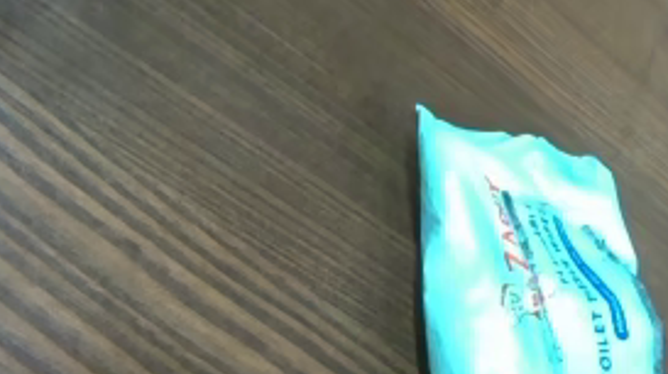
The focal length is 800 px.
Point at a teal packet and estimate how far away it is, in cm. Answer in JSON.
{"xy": [544, 326], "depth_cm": 20.8}
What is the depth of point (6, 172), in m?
0.189
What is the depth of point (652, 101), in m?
0.342
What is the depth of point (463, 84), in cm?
28.4
